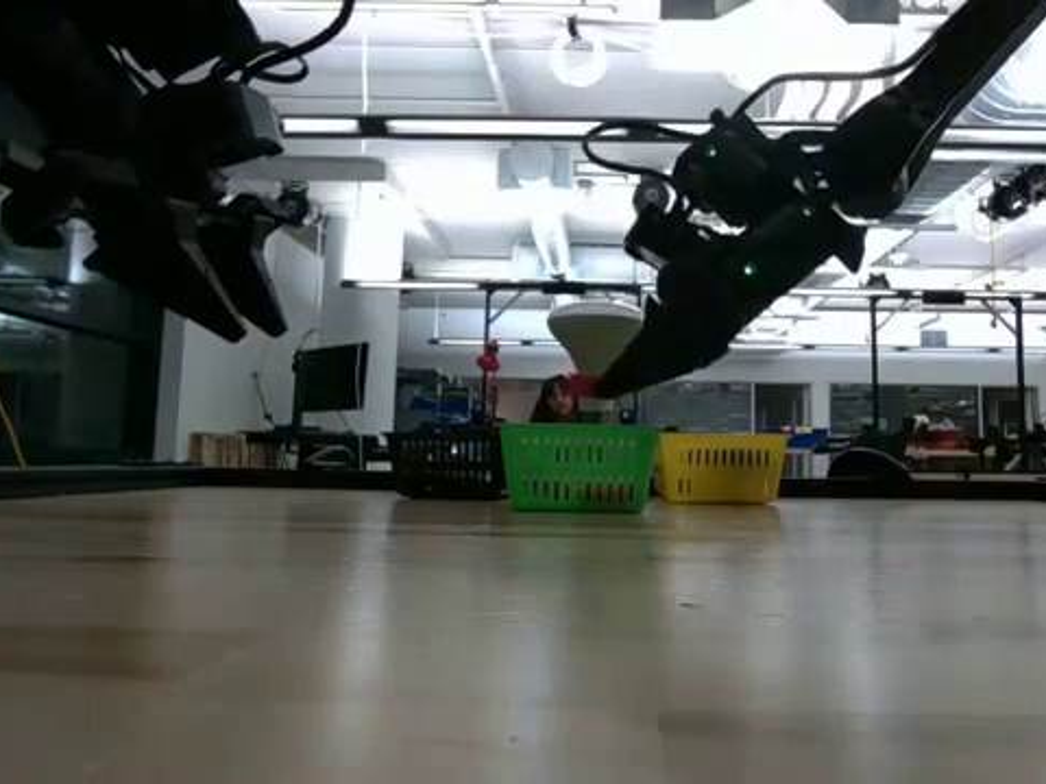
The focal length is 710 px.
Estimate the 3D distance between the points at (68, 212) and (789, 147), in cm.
42.2
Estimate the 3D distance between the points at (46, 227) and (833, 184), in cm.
45.4
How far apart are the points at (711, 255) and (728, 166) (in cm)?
7.5
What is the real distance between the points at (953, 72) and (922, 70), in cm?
1.9
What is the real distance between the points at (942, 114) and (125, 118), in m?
0.49
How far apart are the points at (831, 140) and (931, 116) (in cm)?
6.6
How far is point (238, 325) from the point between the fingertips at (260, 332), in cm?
2.6
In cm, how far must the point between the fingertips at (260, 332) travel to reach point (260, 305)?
2.9
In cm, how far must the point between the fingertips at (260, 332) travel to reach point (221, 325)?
2.9
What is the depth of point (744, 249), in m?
0.50
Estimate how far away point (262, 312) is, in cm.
44.5
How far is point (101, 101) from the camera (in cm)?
38.7
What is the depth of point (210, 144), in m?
0.40
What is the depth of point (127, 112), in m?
0.39
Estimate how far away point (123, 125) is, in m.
0.39
